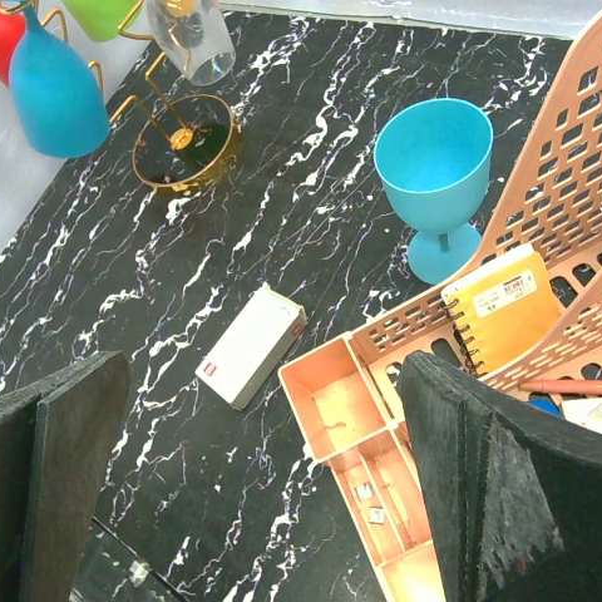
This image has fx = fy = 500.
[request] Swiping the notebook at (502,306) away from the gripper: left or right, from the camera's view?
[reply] right
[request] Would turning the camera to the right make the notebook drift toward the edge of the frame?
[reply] no
